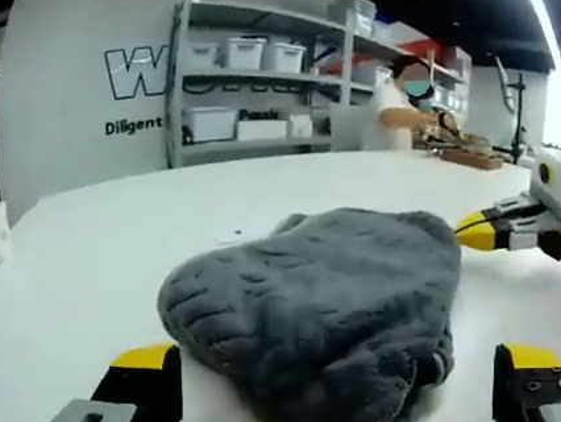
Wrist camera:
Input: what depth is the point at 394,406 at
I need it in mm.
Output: about 97mm
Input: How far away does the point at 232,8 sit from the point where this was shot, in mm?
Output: about 1788mm
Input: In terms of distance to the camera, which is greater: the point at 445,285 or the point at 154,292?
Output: the point at 154,292
